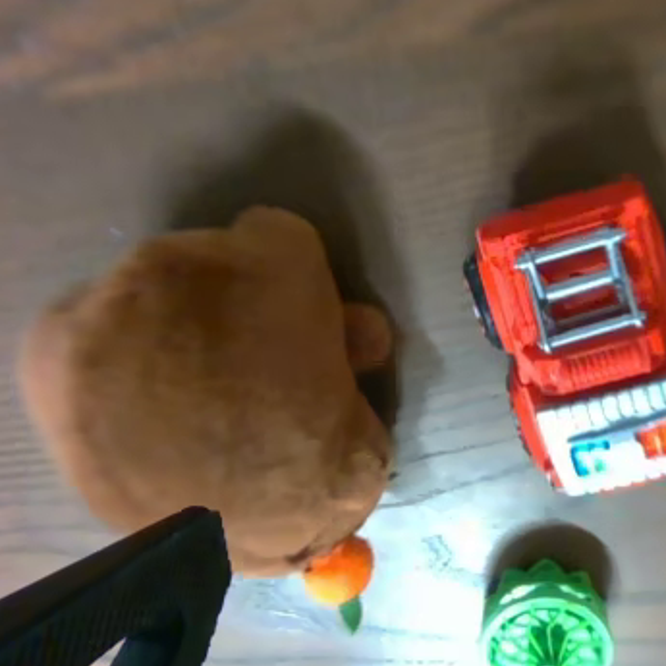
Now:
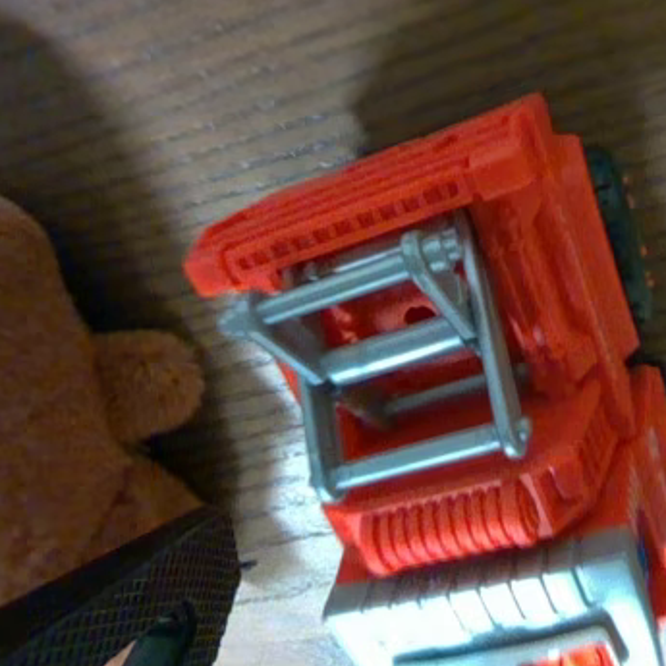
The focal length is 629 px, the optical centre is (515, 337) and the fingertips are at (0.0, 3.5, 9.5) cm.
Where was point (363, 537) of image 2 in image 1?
[559, 371]
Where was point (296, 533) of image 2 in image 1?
[429, 452]
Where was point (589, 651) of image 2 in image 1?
out of view
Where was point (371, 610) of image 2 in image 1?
[560, 410]
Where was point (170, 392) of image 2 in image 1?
[379, 343]
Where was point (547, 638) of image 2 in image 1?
[647, 419]
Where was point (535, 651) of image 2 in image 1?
[641, 426]
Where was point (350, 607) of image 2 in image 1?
[547, 409]
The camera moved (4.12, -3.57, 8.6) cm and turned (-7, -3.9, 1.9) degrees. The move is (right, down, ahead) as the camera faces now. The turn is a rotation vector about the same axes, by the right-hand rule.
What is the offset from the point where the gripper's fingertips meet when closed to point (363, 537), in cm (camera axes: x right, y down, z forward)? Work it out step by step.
Same point in image 1: (559, 371)
Lens distortion: small
Without the rotation = (559, 371) rotated by (7, 3.9, -1.9) degrees = (602, 292)
Disparity in y = 292 - 537 = -245 px
Pixels from centre = 292 - 337 = -45 px
Depth = (focal length · move down - pixels from centre · move ahead) / disparity = (629 · (-3.57) - (-45) · 8.6) / (-245) = (-2245.53 - (-387)) / (-245) = -1858.53 / (-245) = 7.6 cm
Right of the camera = (x - centre x) · depth / focal length = (363 - 515) · 7.6 / 629 = -1.8 cm
Down from the camera = (y - centre y) · depth / focal length = (537 - 337) · 7.6 / 629 = 2.4 cm
From the fingertips = (right, down, depth) - fingertips = (-1.8, 2.4, 7.6) - (0.0, 3.5, 9.5) = (-1.8, -1.1, -1.9) cm
Is that point where the fingertips would close? maybe
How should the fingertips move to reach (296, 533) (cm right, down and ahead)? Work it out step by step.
Same point in image 1: (429, 452)
Lens distortion: small
Without the rotation = (429, 452) rotated by (7, 3.9, -1.9) degrees = (476, 375)
Disparity in x = 476 - 296 = 180 px
Pixels from centre = 476 - 515 = -39 px
Depth = (focal length · move right - pixels from centre · move ahead) / disparity = (629 · 4.12 - (-39) · 8.6) / 180 = (2591.48 - (-335.4)) / 180 = 2926.88 / 180 = 16.3 cm
Right of the camera = (x - centre x) · depth / focal length = (296 - 515) · 16.3 / 629 = -5.7 cm
Down from the camera = (y - centre y) · depth / focal length = (533 - 337) · 16.3 / 629 = 5.1 cm
From the fingertips = (right, down, depth) - fingertips = (-5.7, 5.1, 16.3) - (0.0, 3.5, 9.5) = (-5.7, 1.6, 6.8) cm
Is that point where the fingertips would close? no
